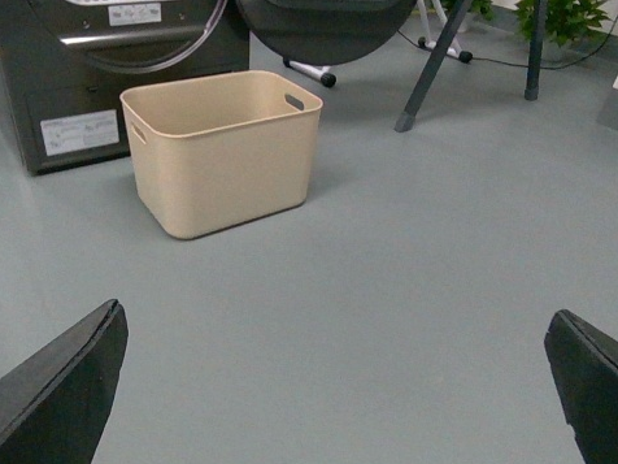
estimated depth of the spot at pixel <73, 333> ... 0.086m.
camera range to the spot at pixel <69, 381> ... 0.077m.
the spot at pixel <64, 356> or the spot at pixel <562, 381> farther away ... The spot at pixel <562, 381>.
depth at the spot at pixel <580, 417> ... 0.091m.
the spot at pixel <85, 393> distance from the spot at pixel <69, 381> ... 0.006m.
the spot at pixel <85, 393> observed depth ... 0.082m.
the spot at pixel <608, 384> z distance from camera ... 0.085m.
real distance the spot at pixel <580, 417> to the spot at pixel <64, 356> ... 0.086m.
